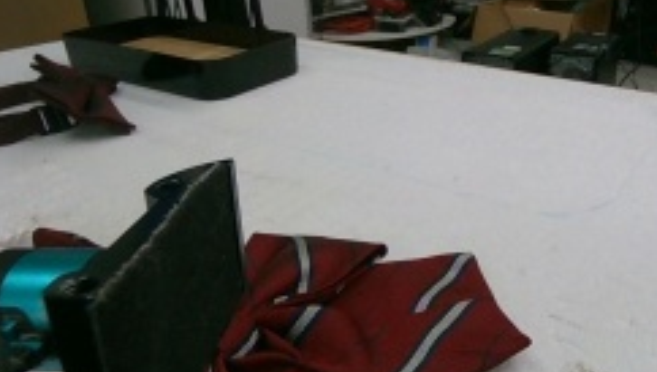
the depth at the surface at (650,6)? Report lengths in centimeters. 241.6 centimeters
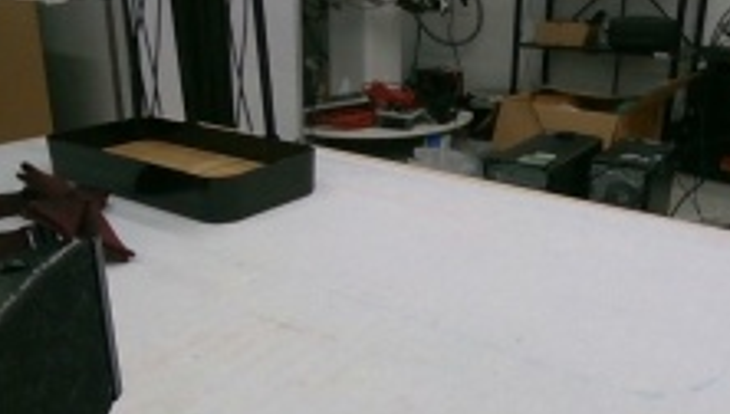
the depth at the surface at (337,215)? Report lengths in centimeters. 45.7 centimeters
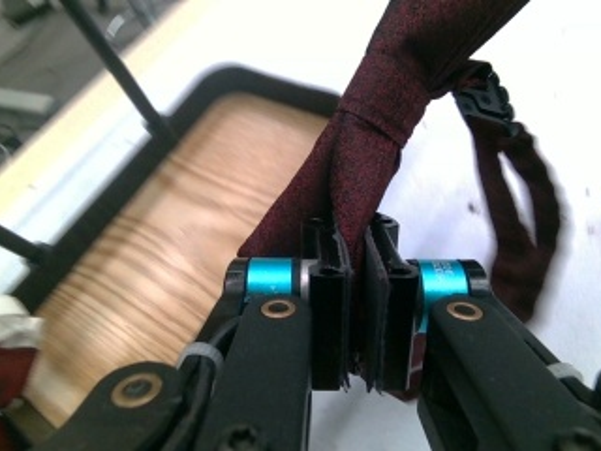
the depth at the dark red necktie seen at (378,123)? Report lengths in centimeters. 8.6 centimeters
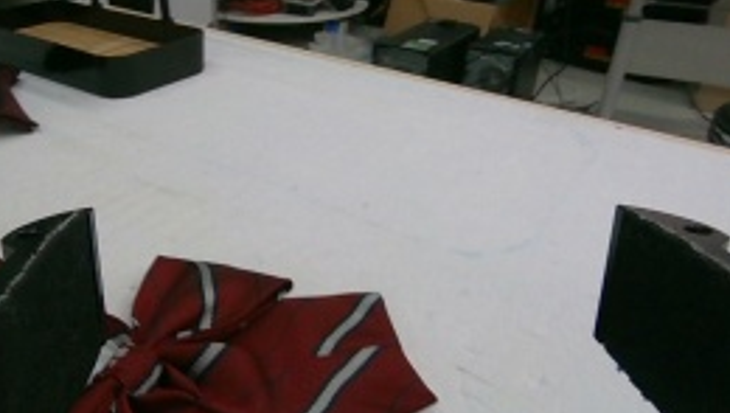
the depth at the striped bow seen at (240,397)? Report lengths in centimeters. 18.2 centimeters
